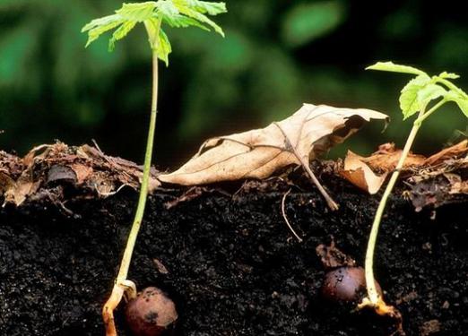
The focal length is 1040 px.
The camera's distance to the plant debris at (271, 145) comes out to 59.1 cm.
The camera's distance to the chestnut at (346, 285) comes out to 54.8 cm.
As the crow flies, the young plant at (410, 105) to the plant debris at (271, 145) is 8.3 cm.
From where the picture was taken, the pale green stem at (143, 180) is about 56.4 cm away.
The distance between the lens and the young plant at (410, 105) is 55.7 cm.
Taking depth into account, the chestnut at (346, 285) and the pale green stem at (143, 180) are 12.2 cm apart.
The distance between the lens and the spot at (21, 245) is 58.6 cm.
